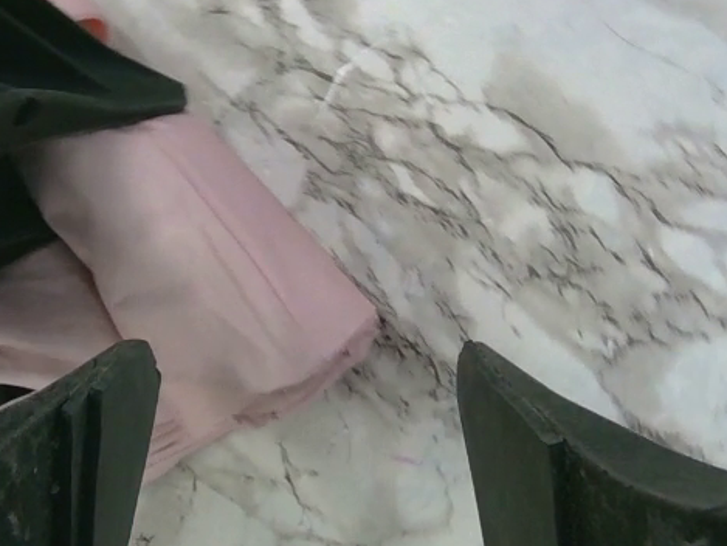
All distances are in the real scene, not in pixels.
1. Determine the distance from point (450,14) to point (323,233).
9.4 centimetres
2. Determine the distance from point (489,103) to point (165,42).
13.0 centimetres
3. Determine the distance from point (515,497) to point (323,227).
16.6 centimetres
4. So which is further, point (515,497) or point (323,227)?
point (323,227)
5. What distance is point (323,233) from the camera at?
25.7 centimetres
6. Estimate how far from the lens point (498,248) is.
24.8 centimetres
7. How far away does point (489,103) sit from the point where this was shot?
24.8 centimetres
